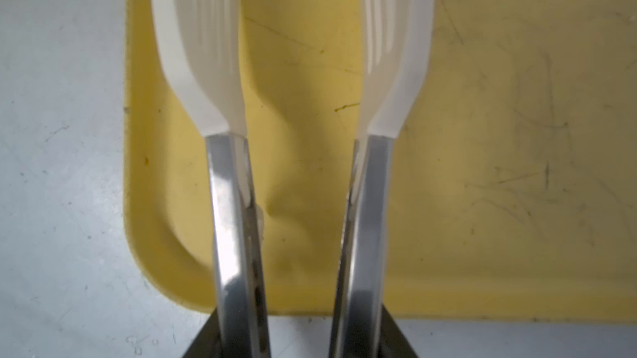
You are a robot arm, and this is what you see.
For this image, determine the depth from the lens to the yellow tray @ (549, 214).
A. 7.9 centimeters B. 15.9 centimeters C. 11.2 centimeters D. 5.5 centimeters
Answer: C
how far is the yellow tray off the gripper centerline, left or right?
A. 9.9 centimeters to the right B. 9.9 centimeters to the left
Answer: A
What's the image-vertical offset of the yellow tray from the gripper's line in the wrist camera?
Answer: 1.6 centimeters up.
